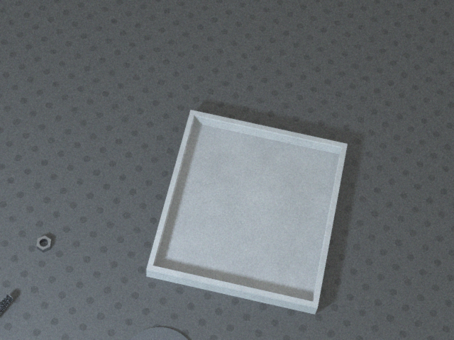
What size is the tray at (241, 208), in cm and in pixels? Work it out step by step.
Physical span ≈ 20.1 cm
Opposite edges: (167, 192), (331, 229)
Span in the image = sqrt((331 - 167)^2 + (229 - 192)^2) = 168 px
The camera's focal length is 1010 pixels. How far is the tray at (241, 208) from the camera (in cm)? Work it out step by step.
Distance from the camera = focal length * physical span / span in the image = 1010 * 20.1 / 168 = 120.8 cm
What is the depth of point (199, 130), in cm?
128.1
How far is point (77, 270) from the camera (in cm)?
118.2
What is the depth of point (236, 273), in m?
1.19
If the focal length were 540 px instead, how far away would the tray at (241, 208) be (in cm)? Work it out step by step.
Distance from the camera = focal length * physical span / span in the image = 540 * 20.1 / 168 = 64.6 cm
